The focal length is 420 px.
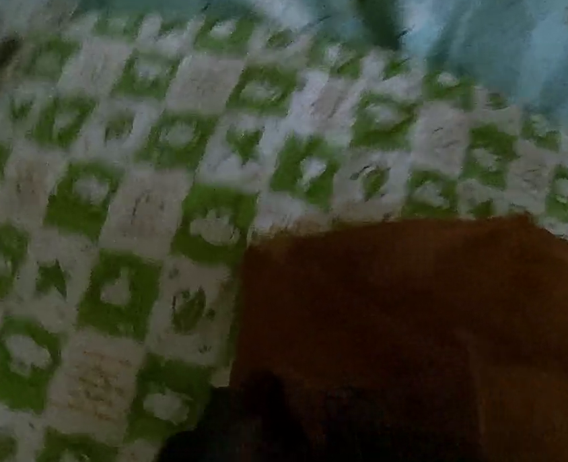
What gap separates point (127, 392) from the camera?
6.92 inches

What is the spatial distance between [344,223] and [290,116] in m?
0.08

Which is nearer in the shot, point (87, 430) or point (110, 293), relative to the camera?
point (87, 430)

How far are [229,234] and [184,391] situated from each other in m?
0.09

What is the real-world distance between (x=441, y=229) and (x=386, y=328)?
72mm

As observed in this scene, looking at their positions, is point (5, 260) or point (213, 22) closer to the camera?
point (5, 260)

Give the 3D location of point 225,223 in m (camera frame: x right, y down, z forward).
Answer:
(-0.032, -0.005, 0.224)

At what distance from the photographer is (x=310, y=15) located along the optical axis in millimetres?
284

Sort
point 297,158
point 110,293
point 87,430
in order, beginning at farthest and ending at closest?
1. point 297,158
2. point 110,293
3. point 87,430

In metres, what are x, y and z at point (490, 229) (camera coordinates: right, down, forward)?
(0.127, -0.004, 0.236)

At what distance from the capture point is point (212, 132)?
0.806ft

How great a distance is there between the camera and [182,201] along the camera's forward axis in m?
0.23

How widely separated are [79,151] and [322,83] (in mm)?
161

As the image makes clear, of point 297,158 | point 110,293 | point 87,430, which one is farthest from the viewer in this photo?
point 297,158

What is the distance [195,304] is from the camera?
8.06 inches

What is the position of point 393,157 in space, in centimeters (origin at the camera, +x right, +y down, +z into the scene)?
(6.9, -4.9, 25.9)

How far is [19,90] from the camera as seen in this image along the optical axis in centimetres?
24.1

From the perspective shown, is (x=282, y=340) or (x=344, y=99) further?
(x=344, y=99)

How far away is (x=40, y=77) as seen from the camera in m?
0.25

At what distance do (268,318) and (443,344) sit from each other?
9.2cm

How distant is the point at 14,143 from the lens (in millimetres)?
226

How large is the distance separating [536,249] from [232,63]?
0.24 meters

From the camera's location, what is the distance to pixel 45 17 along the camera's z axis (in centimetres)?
26.4
